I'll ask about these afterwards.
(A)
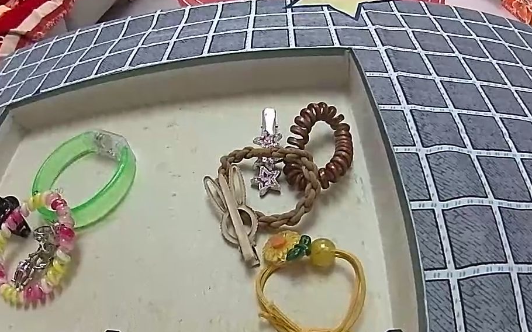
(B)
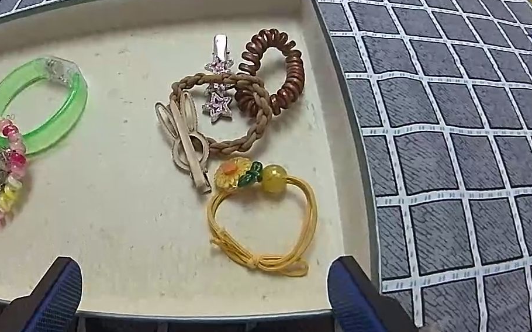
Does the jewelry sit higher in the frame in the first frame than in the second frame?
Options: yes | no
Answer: no
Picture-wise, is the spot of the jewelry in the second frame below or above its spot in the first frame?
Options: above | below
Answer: above
